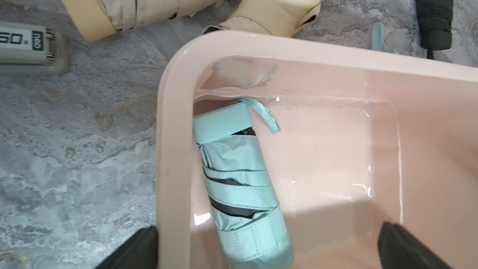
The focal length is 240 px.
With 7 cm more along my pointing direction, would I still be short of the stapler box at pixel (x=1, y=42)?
yes

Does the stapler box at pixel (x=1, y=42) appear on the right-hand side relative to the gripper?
no

